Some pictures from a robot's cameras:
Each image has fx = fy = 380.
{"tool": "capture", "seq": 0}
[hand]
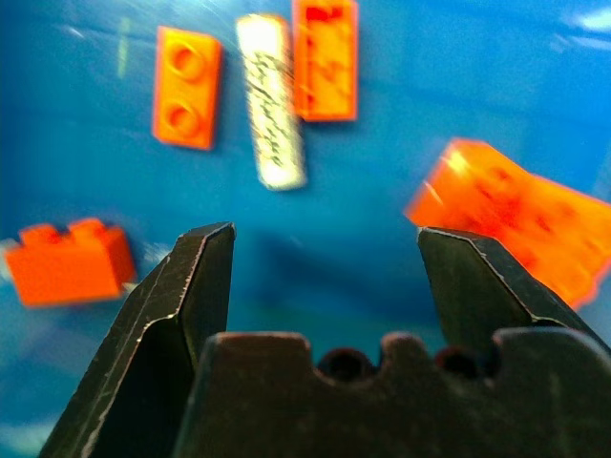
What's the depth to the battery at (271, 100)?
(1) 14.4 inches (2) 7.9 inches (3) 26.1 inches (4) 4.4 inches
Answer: 4
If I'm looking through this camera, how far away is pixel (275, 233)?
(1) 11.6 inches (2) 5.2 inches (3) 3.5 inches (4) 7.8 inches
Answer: 2
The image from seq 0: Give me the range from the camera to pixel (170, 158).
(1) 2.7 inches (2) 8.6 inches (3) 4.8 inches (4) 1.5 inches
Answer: 3
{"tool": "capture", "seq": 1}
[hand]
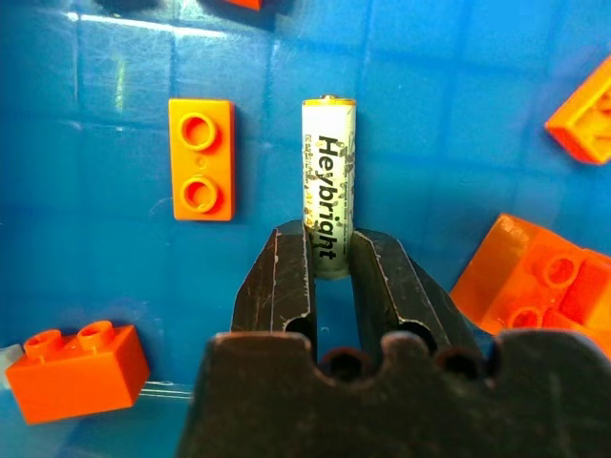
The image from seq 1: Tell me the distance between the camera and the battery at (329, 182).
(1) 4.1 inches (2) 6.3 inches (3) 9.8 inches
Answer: 1
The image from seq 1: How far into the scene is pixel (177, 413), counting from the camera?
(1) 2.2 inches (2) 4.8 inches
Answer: 2
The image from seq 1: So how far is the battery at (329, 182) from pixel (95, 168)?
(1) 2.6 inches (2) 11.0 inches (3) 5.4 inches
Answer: 1
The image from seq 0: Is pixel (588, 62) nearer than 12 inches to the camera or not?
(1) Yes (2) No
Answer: 1
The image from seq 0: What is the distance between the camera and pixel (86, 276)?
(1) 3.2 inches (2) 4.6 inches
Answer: 2
